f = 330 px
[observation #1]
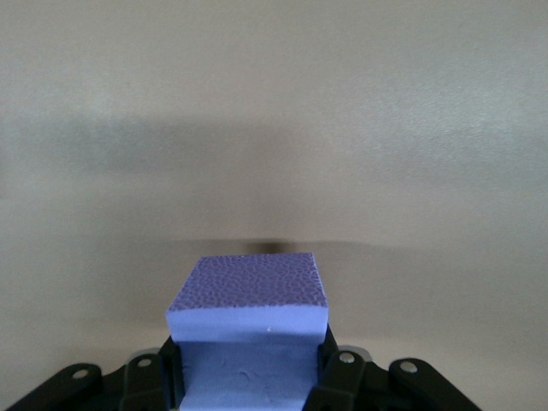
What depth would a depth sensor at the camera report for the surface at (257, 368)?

Looks like 126 mm.

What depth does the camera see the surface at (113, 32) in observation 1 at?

I'd estimate 189 mm.

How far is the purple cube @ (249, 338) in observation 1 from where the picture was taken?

Depth: 123 mm.

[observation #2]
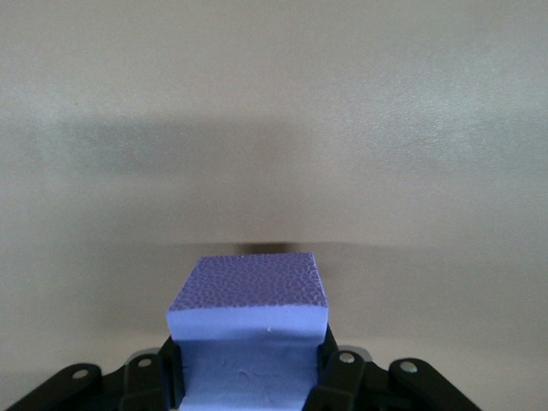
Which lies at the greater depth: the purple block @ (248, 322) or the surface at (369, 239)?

I'd go with the surface at (369, 239).

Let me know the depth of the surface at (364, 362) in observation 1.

I'd estimate 113 mm.

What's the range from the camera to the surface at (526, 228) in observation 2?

The depth is 190 mm.

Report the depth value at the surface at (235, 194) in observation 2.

196 mm.

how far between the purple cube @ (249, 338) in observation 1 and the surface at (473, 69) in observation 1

They're about 182 mm apart.

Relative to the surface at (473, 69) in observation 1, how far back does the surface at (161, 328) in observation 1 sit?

About 44 mm further away.

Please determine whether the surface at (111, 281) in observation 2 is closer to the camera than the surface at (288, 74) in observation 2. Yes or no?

No.

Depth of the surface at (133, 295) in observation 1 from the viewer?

The surface at (133, 295) in observation 1 sits about 222 mm away.

